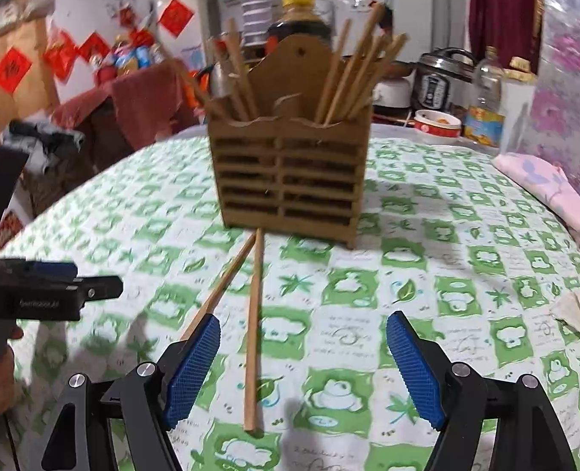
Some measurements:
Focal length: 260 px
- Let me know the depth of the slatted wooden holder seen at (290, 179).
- 23.0 centimetres
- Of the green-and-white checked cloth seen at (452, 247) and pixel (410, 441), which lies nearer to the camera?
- Pixel (410, 441)
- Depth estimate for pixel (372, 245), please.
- 24.3 centimetres
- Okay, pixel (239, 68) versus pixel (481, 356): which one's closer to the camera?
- Pixel (481, 356)
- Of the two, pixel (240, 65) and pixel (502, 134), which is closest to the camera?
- Pixel (240, 65)
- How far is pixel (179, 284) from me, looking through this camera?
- 21.5 centimetres
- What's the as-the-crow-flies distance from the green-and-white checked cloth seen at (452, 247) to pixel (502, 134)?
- 50.7 centimetres
